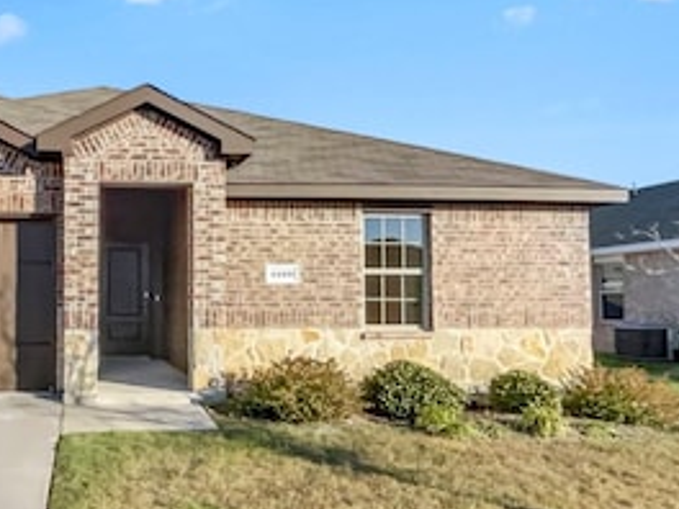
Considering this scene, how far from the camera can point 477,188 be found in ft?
38.1

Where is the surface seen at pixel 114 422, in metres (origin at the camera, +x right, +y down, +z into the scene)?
(-2.61, 1.98, 8.05)

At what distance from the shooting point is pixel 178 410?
896 centimetres

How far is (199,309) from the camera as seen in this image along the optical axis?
9981mm

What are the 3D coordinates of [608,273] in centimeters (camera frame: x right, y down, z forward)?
(674, 54, 2188)

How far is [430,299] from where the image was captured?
11.7 m

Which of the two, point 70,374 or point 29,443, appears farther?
point 70,374

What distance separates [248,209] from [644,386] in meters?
5.49

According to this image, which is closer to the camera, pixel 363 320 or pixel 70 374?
pixel 70 374

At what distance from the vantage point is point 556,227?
12473mm

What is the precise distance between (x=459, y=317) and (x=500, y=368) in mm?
991

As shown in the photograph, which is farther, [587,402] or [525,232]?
[525,232]

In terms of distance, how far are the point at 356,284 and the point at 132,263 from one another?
5.48 m

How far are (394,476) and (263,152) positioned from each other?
6.81 meters

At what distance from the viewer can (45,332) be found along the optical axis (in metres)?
9.82

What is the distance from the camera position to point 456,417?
881 centimetres

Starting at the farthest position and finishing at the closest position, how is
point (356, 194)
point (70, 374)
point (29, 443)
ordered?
point (356, 194)
point (70, 374)
point (29, 443)

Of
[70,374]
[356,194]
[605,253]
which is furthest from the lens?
[605,253]

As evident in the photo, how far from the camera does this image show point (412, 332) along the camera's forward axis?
1154 centimetres

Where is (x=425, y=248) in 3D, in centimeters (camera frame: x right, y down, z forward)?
(117, -9, 1184)

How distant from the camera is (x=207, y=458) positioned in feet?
22.2

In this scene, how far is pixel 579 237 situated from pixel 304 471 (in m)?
7.41

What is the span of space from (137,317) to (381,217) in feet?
19.2
